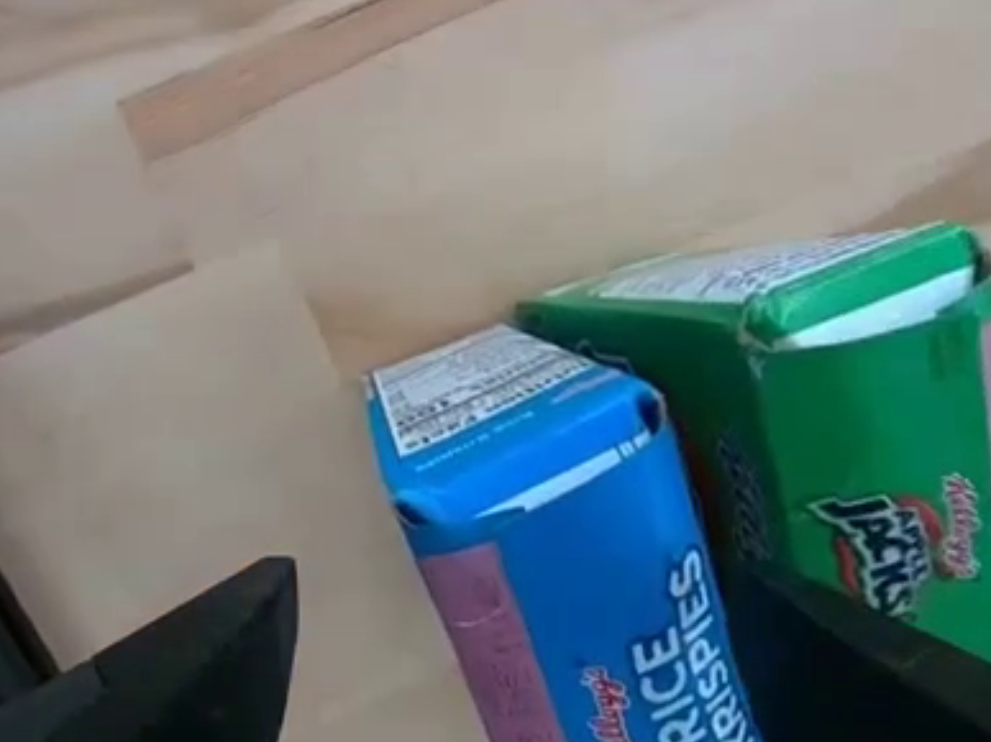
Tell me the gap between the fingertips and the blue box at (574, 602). 7 millimeters
